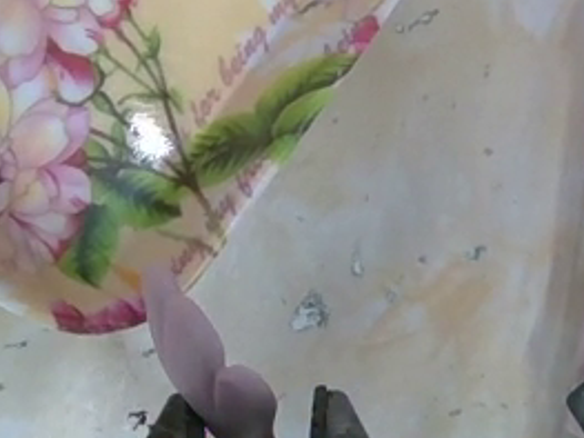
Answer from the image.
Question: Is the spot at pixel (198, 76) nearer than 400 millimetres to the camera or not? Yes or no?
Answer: yes

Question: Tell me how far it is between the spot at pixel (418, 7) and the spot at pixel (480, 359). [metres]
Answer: approx. 0.082 metres

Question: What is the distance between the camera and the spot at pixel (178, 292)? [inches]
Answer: approx. 5.9 inches

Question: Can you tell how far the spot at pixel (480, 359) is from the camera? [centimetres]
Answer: approx. 22.5 centimetres

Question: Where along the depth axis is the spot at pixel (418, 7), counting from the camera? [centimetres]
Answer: approx. 20.3 centimetres

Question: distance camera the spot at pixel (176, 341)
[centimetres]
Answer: approx. 14.8 centimetres

